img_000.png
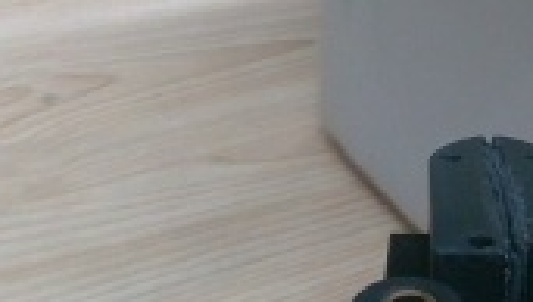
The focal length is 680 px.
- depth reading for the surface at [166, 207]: 7.8 inches.
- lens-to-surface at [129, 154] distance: 8.4 inches.
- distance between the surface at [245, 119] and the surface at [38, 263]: 3.0 inches.
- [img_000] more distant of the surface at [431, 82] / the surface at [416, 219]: The surface at [416, 219].
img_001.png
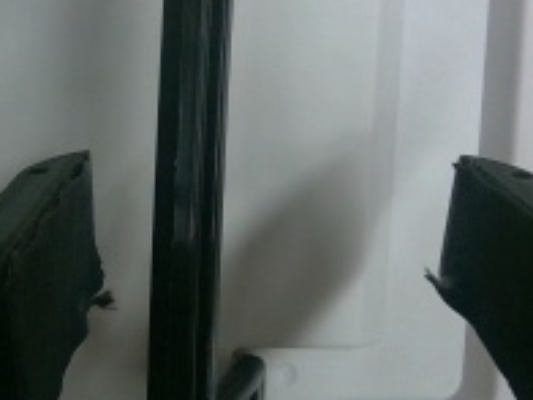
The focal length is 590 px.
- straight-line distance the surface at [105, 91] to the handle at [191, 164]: 1.8 inches.
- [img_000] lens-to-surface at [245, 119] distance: 9.0 inches.
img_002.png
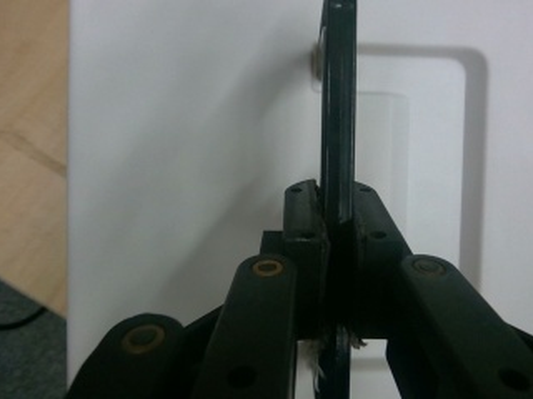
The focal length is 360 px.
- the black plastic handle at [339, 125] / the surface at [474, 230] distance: 5.0 inches.
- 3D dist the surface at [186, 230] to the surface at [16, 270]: 6.2 inches.
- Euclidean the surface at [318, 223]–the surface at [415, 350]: 1.3 inches.
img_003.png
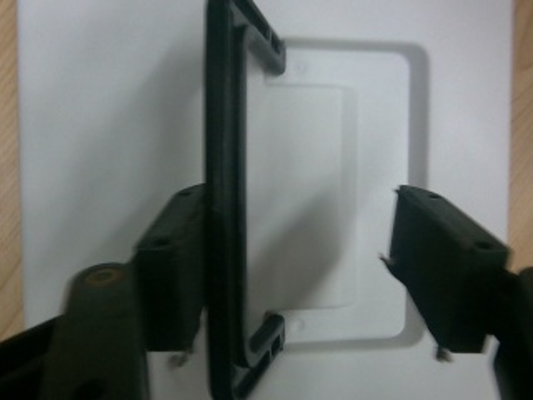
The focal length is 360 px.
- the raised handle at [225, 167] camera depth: 3.0 inches.
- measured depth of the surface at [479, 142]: 5.5 inches.
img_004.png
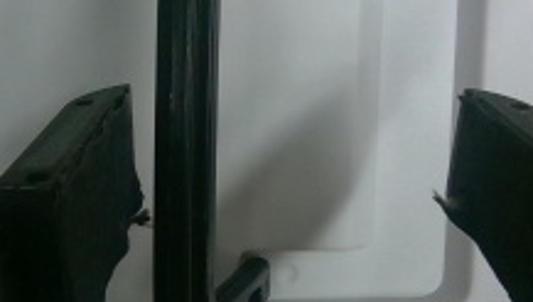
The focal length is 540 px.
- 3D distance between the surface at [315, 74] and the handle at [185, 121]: 2.4 inches.
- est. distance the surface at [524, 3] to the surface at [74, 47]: 4.4 inches.
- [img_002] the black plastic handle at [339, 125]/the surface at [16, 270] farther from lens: The surface at [16, 270].
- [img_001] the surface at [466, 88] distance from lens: 5.5 inches.
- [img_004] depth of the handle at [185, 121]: 3.3 inches.
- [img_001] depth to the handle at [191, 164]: 2.9 inches.
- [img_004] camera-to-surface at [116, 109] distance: 3.6 inches.
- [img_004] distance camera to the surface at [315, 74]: 5.4 inches.
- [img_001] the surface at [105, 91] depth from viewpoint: 4.4 inches.
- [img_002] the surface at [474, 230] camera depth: 6.7 inches.
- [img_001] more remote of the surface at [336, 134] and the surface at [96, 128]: The surface at [336, 134].
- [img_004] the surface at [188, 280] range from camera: 3.5 inches.
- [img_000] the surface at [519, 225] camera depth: 3.0 inches.
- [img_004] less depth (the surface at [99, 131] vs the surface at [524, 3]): The surface at [99, 131].
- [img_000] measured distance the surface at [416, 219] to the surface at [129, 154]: 3.5 inches.
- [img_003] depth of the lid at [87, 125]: 5.0 inches.
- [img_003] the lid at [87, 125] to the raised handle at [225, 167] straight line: 3.0 inches.
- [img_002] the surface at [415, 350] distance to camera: 2.5 inches.
